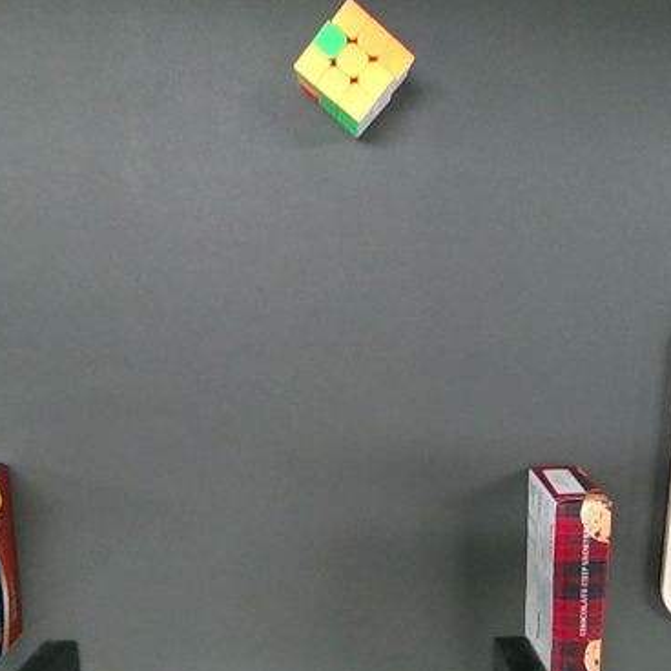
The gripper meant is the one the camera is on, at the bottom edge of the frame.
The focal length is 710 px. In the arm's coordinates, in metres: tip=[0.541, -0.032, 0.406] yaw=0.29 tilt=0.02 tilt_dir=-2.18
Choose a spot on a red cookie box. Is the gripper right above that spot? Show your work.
Red cookie box: pixel (566, 571)
Going straight down, the gripper lands at: (323, 389)
Offset right in the image ≈ 0.172 m
Offset up in the image ≈ -0.119 m
Image right, in the arm's axes = (cos(yaw), sin(yaw)) = (cos(0.29), sin(0.29)) = (0.958, 0.286)
Image up, in the arm's axes = (-sin(yaw), cos(yaw)) = (-0.286, 0.958)
Move = offset right × image right + offset up × image up = 0.172 × (0.958, 0.286) + (-0.119) × (-0.286, 0.958) = (0.199, -0.065) m
Target = tip + move = (0.541, -0.032) + (0.199, -0.065) = (0.740, -0.097) m
Length of the move = √(0.199² + (-0.065)²) = 0.209 m
Lined up (within 0.02 m)? 0.209 ≥ 0.02, so no
